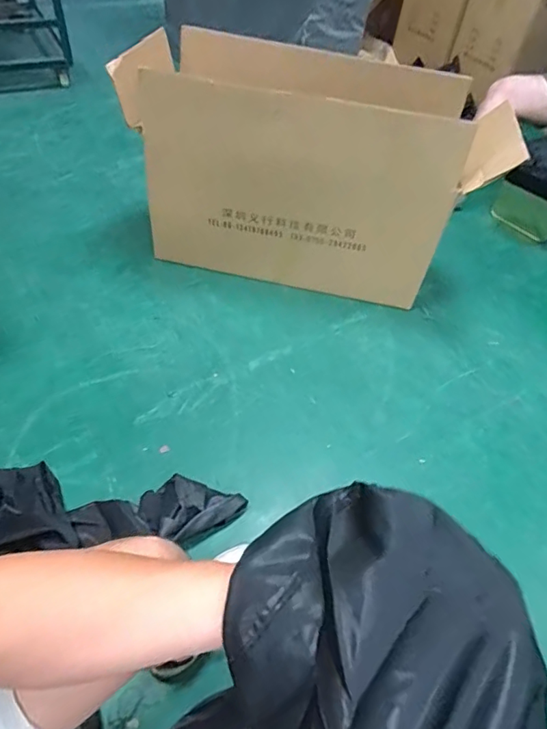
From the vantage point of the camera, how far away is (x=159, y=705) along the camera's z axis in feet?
2.651

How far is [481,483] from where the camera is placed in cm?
113.8

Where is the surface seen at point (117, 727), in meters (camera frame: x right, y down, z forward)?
(-0.244, 0.567, 0.783)

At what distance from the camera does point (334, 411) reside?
1.214 m

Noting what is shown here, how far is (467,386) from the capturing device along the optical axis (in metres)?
1.298

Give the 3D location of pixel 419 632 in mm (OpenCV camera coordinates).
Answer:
(93, 171, 320)

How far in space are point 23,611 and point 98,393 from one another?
874mm

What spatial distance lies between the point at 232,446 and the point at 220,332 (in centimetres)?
35.0

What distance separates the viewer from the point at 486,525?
1069 millimetres

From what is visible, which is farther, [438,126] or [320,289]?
[320,289]

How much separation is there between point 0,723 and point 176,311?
1086 millimetres

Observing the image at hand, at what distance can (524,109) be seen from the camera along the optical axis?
1.869m

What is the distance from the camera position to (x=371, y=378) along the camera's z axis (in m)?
1.294

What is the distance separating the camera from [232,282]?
1.477 metres

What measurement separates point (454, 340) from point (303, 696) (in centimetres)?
120.6

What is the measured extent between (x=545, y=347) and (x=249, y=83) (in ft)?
3.693

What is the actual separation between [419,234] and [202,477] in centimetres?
81.6

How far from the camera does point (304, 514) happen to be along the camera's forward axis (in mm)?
414

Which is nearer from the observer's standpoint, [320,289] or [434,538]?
[434,538]

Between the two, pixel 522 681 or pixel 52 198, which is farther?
pixel 52 198

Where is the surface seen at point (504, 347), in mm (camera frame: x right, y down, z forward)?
(644, -48, 1393)

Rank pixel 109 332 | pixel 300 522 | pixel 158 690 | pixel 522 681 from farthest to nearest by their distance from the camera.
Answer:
pixel 109 332 > pixel 158 690 > pixel 300 522 > pixel 522 681

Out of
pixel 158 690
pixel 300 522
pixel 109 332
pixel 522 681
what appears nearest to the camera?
pixel 522 681
